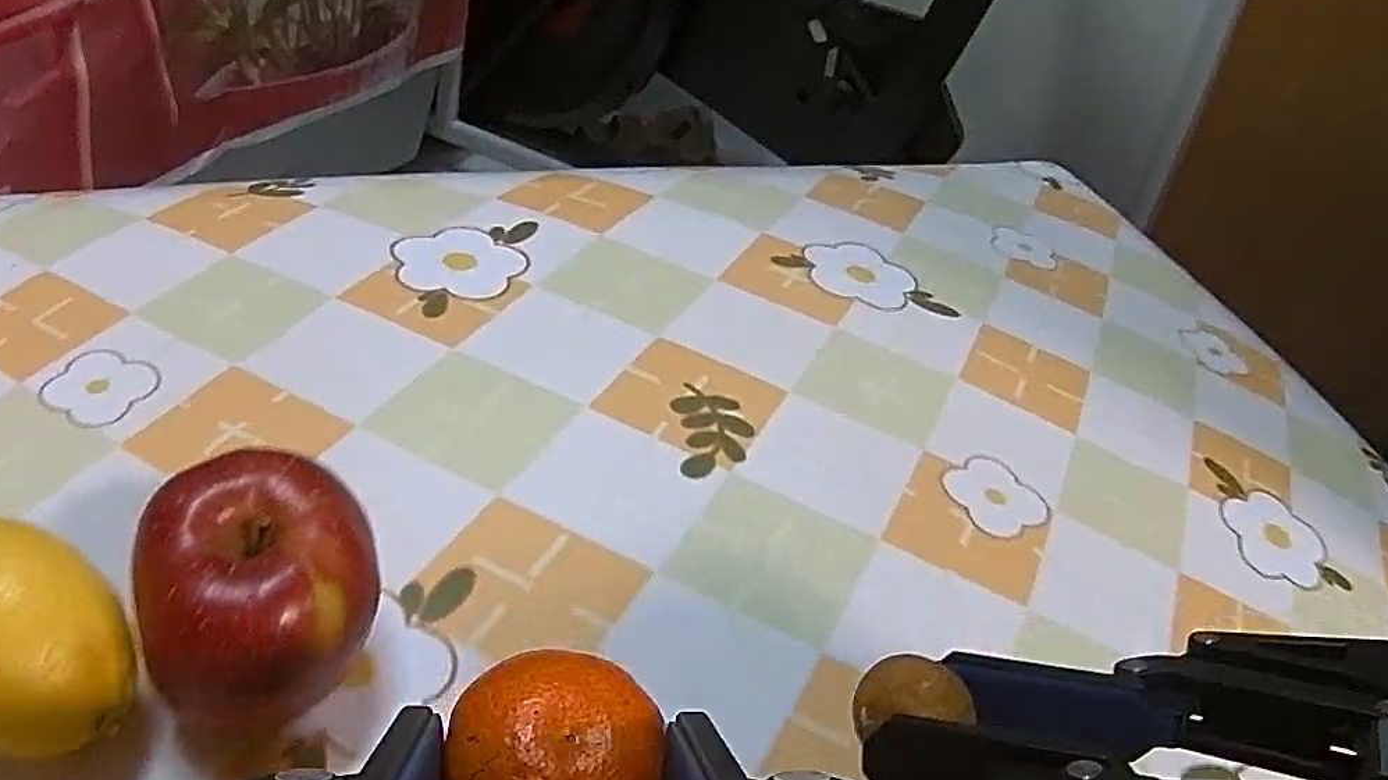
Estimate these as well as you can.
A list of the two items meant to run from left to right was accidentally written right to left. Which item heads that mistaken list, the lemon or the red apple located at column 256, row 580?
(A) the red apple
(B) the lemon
A
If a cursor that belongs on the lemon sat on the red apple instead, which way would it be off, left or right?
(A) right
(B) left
A
